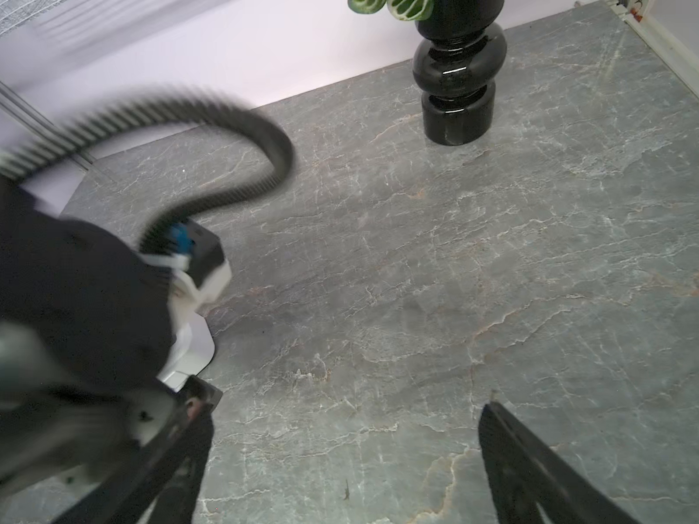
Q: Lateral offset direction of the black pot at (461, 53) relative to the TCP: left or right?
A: right
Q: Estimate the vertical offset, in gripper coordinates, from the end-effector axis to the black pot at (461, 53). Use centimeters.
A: 12.8 cm up
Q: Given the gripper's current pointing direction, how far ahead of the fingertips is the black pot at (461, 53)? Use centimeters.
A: 32.1 cm
